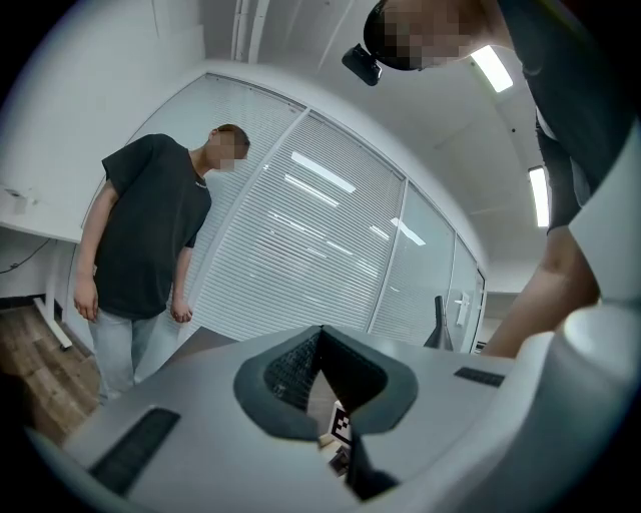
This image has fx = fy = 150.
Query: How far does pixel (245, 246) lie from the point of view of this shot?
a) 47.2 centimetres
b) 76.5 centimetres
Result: b
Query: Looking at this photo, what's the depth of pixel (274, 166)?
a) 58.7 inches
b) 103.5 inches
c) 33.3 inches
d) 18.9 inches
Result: c
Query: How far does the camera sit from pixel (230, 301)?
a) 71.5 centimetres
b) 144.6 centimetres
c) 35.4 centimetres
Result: a
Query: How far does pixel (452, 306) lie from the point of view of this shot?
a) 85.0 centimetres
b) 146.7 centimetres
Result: b
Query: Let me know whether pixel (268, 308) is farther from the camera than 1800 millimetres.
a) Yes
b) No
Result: b
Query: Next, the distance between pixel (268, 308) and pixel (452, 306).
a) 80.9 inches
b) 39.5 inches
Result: a
